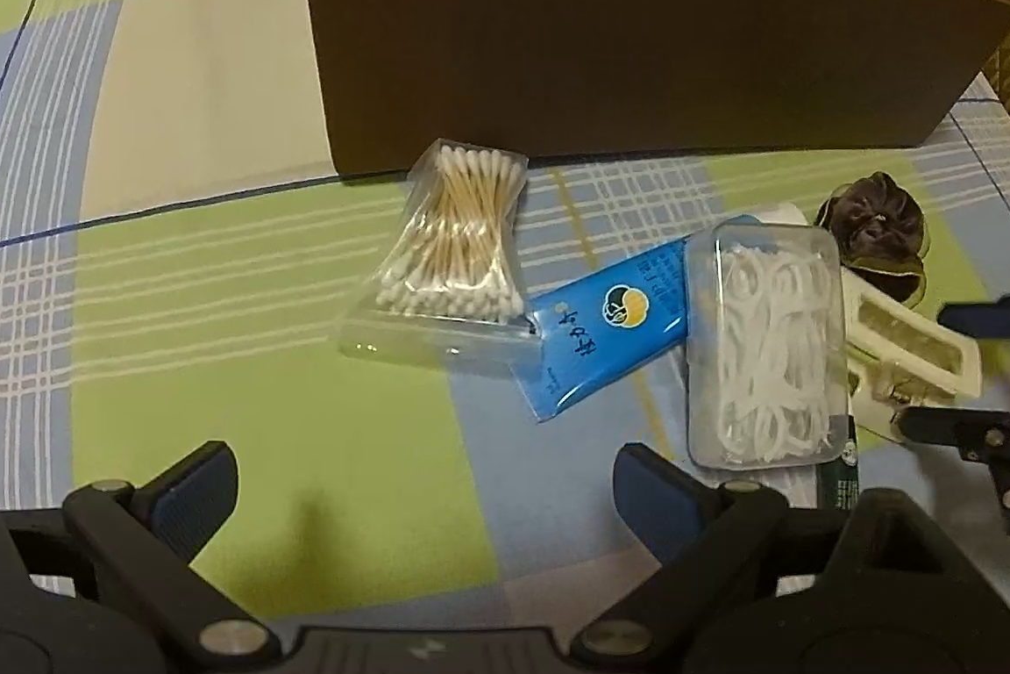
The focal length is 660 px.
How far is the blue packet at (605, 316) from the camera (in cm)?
25.4
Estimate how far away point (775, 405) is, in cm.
19.9
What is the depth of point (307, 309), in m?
0.250
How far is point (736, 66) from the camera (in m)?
0.236
